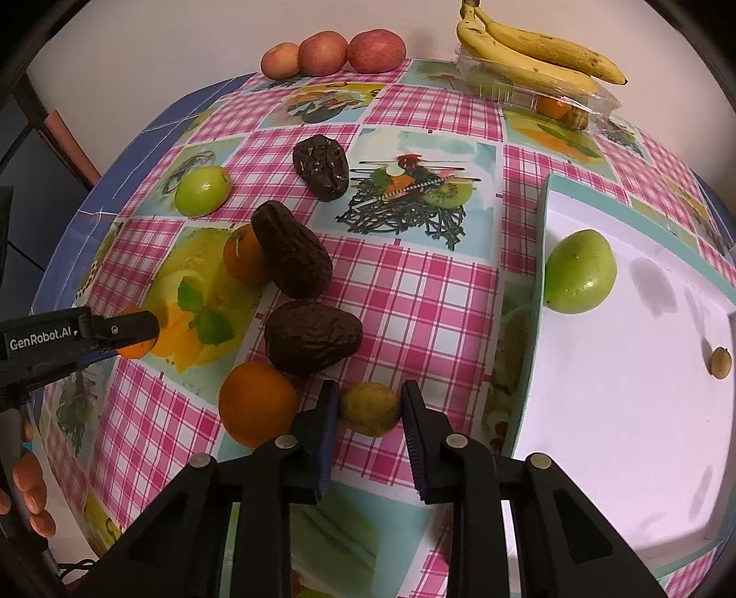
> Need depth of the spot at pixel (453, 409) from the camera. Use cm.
12.1 cm
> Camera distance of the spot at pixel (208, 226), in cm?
18.8 cm
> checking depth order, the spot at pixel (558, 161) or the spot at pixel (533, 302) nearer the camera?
the spot at pixel (533, 302)
